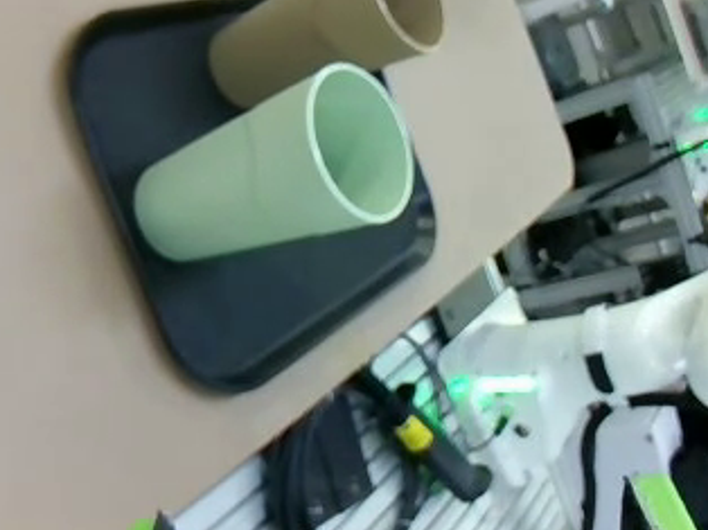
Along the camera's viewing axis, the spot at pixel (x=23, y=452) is 41 cm out.
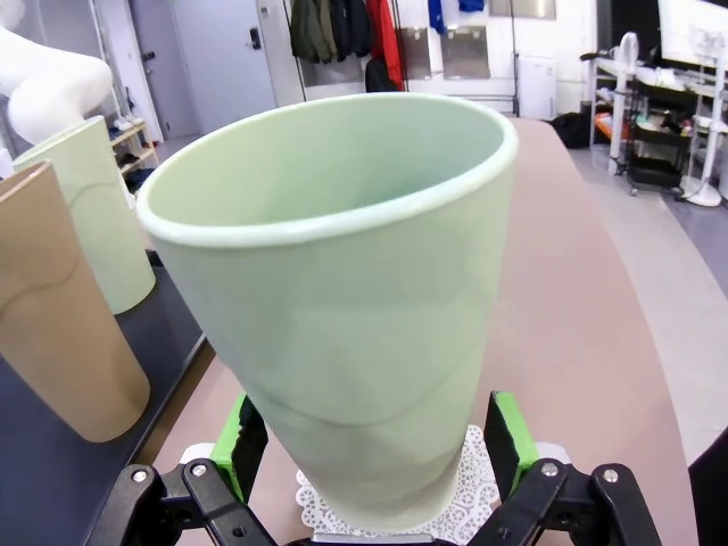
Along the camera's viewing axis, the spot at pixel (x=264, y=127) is 11 cm out.
